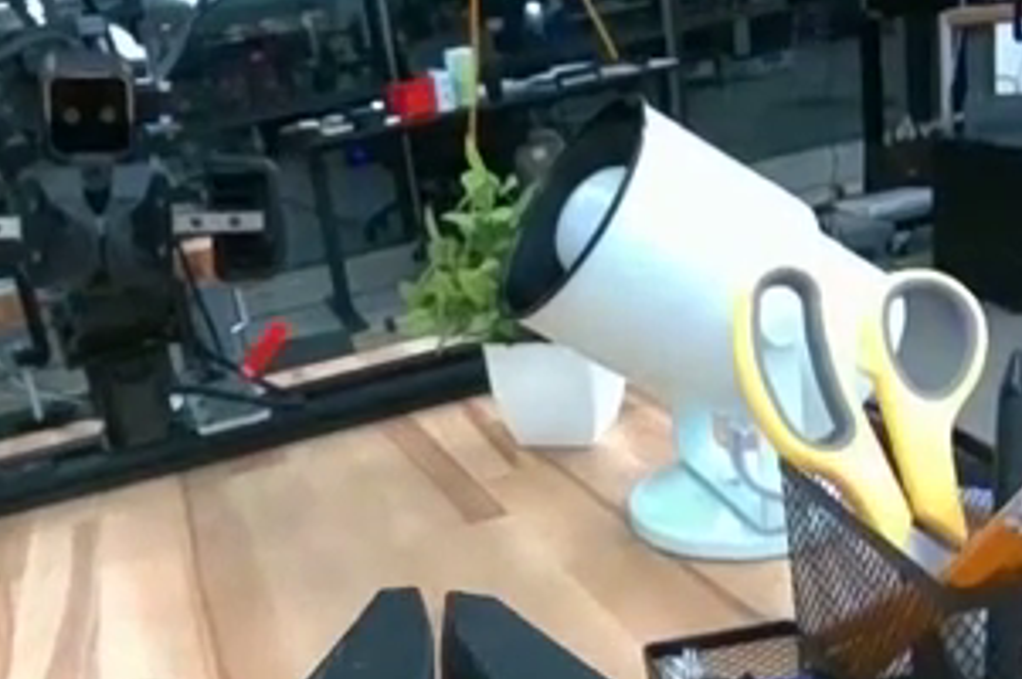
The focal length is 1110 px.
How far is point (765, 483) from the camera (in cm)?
47.1
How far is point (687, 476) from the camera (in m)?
0.557
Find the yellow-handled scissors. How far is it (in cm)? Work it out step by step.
Location: (847, 331)
Endpoints: (748, 401), (958, 410)
Size in pixels = √((958 - 748)² + (410 - 401)²) = 210 px
Physical size ≈ 6.1 cm
Distance from the camera = focal length × physical size / size in pixels = 1110 × 6.1 / 210 = 32.2 cm
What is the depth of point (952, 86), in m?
3.747
